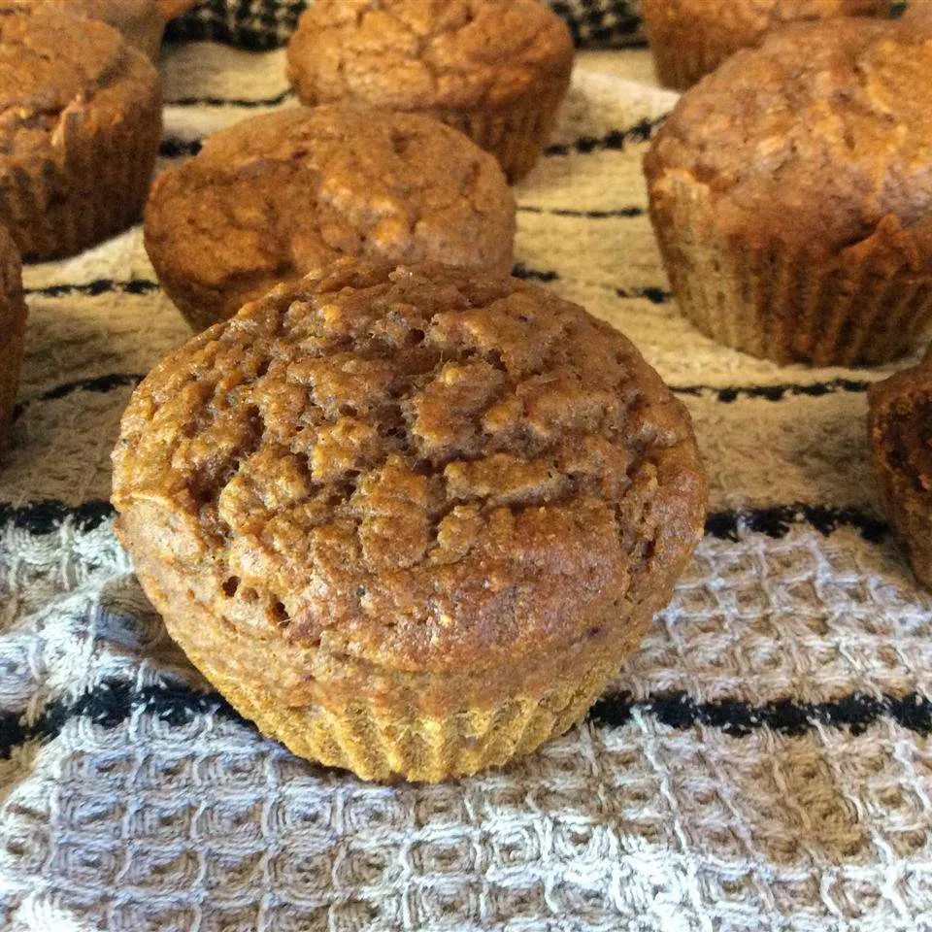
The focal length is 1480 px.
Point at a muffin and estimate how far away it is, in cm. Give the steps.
Position in the image: (409, 511)
Endpoints: (117, 501), (700, 525)
Span in the image = sqrt((700 - 117)^2 + (525 - 501)^2) = 583 px
True span: about 7.4 cm
Distance = focal length * true span / span in the image = 1480 * 7.4 / 583 = 18.8 cm
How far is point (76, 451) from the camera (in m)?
0.25
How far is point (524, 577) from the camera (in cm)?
17.9
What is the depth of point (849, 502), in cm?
24.4
